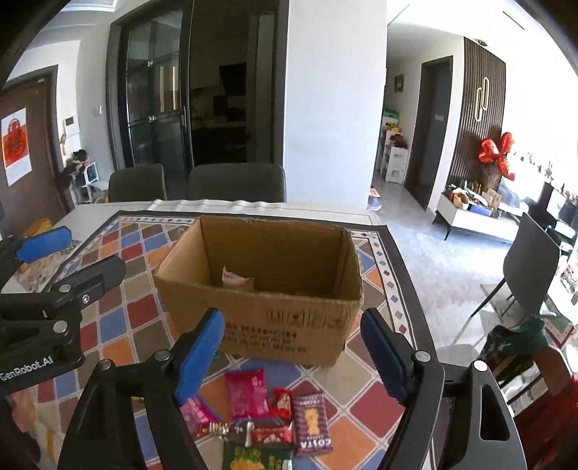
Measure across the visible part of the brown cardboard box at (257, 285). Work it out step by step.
Actual span ≈ 20.0 cm
Edge pixels: (248, 357), (266, 220)
Span in the image = √((266 − 248)² + (357 − 220)²) = 138 px
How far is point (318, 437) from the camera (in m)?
0.20
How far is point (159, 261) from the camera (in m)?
0.47
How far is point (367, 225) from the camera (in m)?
0.63
